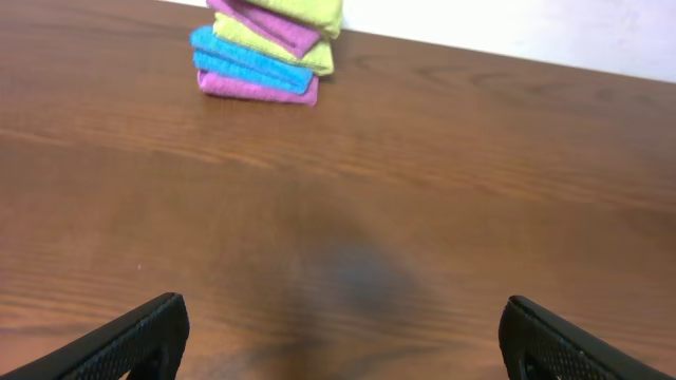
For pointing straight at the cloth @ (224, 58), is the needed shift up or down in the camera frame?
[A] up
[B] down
A
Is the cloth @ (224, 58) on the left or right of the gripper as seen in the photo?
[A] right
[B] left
B
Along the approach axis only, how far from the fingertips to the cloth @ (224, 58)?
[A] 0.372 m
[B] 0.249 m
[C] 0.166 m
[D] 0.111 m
A
